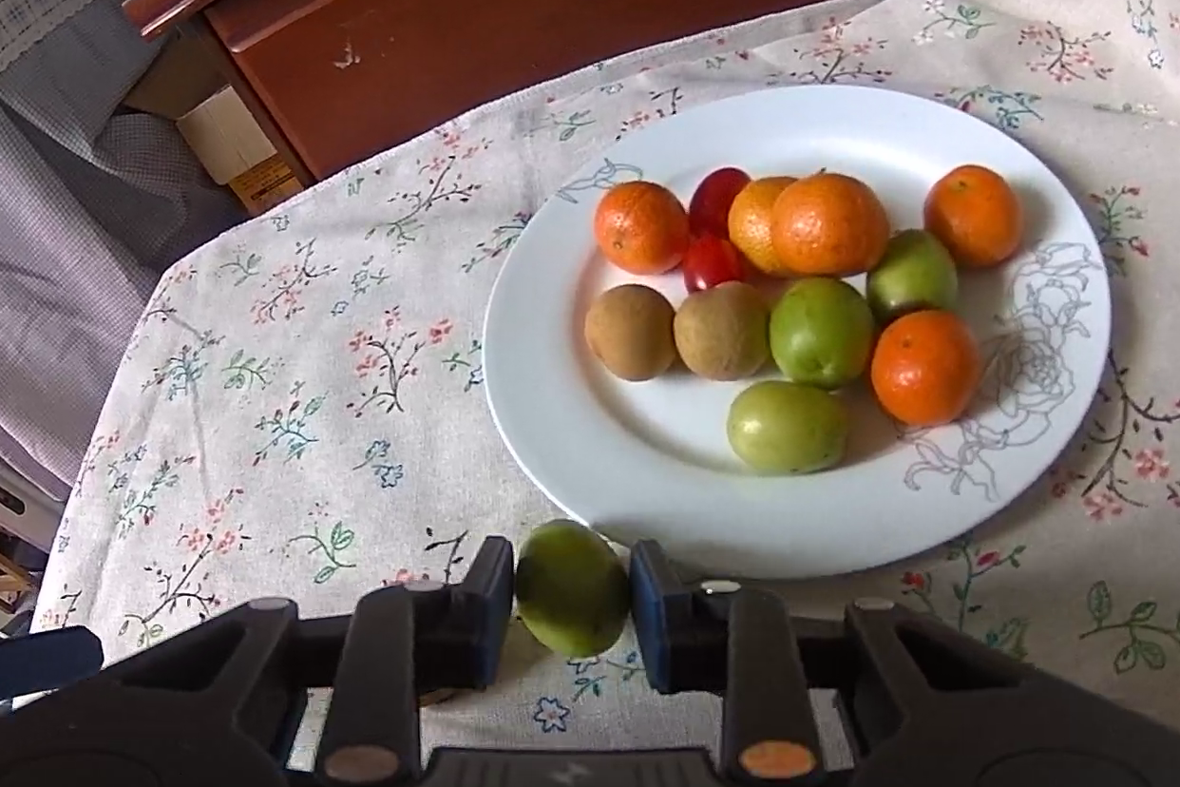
If a camera's view just spans the brown kiwi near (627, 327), would the white plate near (633, 460) at that same distance fit inside it too?
no
If both were equally far from the lens, would the white plate near (633, 460) block more of the view behind it than the brown kiwi?
yes
